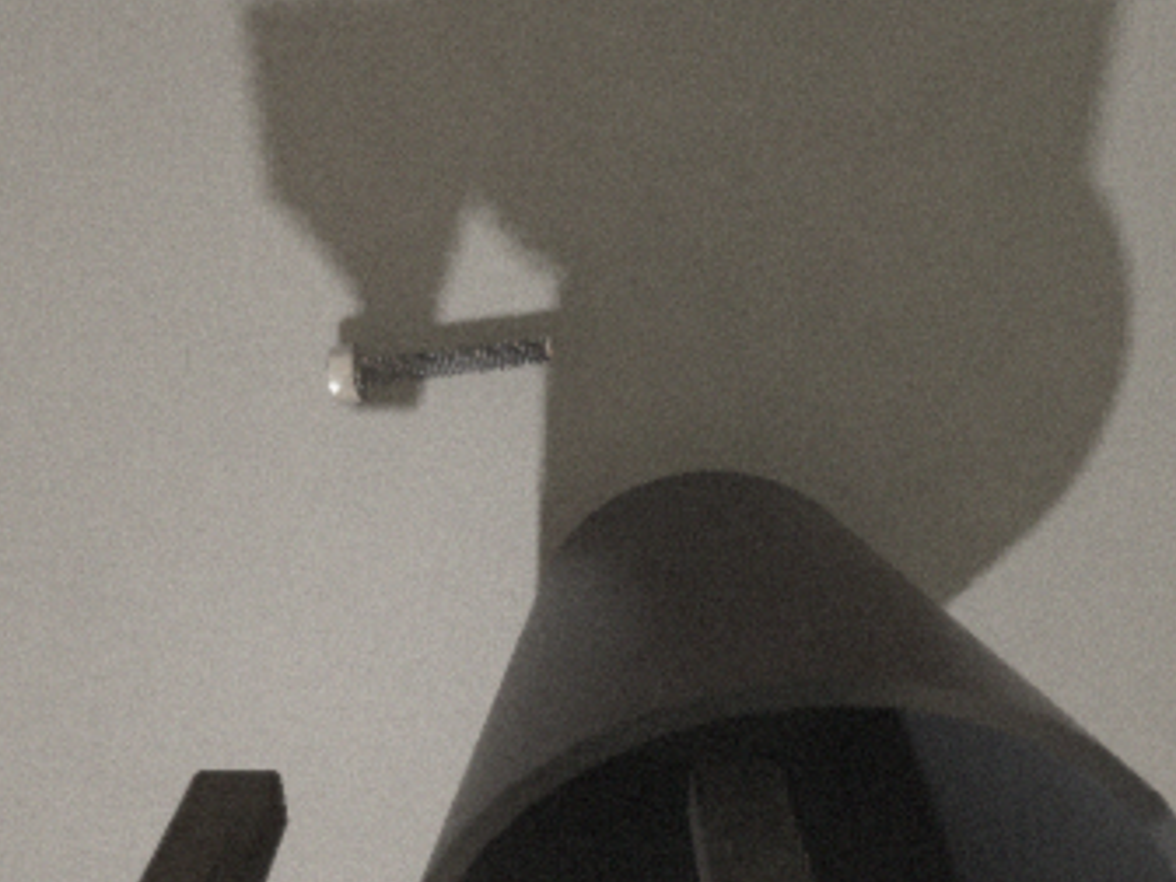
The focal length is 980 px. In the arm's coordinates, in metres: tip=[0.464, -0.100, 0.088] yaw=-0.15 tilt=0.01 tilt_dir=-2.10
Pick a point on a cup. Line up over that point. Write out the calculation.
Cup: pixel (901, 820)
Going straight down, the gripper lands at: (489, 777)
Offset right in the image ≈ 0.064 m
Offset up in the image ≈ -0.030 m
Image right, in the arm's axes = (cos(yaw), sin(yaw)) = (cos(-0.15), sin(-0.15)) = (0.989, -0.149)
Image up, in the arm's axes = (-sin(yaw), cos(yaw)) = (0.149, 0.989)
Move = offset right × image right + offset up × image up = 0.064 × (0.989, -0.149) + (-0.030) × (0.149, 0.989) = (0.059, -0.039) m
New position = tip + move = (0.464, -0.100) + (0.059, -0.039) = (0.523, -0.139) m
Distance to move = √(0.059² + (-0.039)²) = 0.071 m
Already lined up (within 0.02 m)? 0.071 ≥ 0.02, so no
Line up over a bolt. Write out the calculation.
Bolt: pixel (425, 365)
Going straight down, the gripper lands at: (489, 777)
Offset right in the image ≈ -0.011 m
Offset up in the image ≈ 0.041 m
Image right, in the arm's axes = (cos(yaw), sin(yaw)) = (cos(-0.15), sin(-0.15)) = (0.989, -0.149)
Image up, in the arm's axes = (-sin(yaw), cos(yaw)) = (0.149, 0.989)
Move = offset right × image right + offset up × image up = -0.011 × (0.989, -0.149) + 0.041 × (0.149, 0.989) = (-0.005, 0.042) m
New position = tip + move = (0.464, -0.100) + (-0.005, 0.042) = (0.459, -0.058) m
Distance to move = √((-0.005)² + 0.042²) = 0.042 m
Already lined up (within 0.02 m)? 0.042 ≥ 0.02, so no
